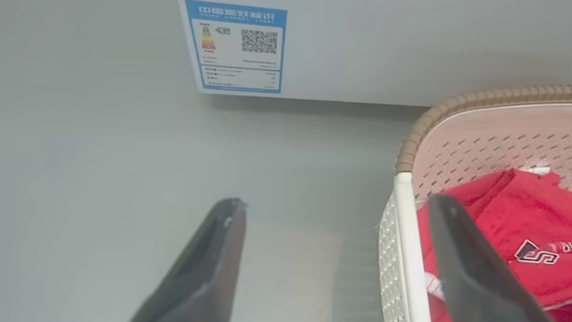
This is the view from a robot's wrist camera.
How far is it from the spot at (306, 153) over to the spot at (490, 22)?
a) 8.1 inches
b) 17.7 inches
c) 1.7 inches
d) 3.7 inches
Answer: a
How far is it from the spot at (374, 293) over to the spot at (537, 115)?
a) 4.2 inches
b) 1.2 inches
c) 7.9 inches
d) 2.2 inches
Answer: c
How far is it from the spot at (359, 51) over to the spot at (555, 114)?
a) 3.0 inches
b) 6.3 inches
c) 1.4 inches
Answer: b
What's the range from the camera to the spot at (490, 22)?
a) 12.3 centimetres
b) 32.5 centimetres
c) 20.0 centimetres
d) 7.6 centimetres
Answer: b
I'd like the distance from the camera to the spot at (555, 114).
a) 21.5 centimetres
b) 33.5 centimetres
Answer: b
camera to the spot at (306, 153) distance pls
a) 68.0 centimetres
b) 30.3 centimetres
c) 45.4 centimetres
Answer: c
